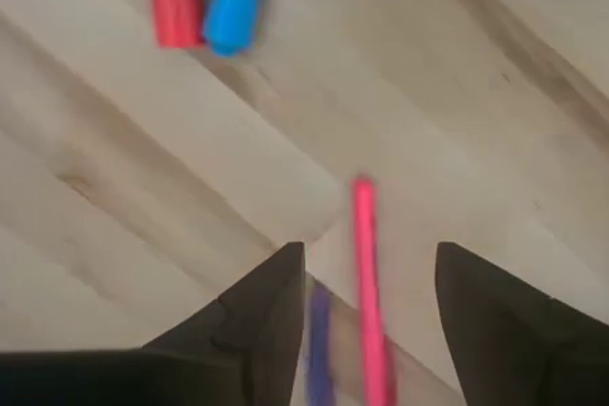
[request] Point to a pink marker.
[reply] 366,295
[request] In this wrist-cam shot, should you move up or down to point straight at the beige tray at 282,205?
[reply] not visible
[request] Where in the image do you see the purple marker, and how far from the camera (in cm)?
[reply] 319,372, 24.1 cm
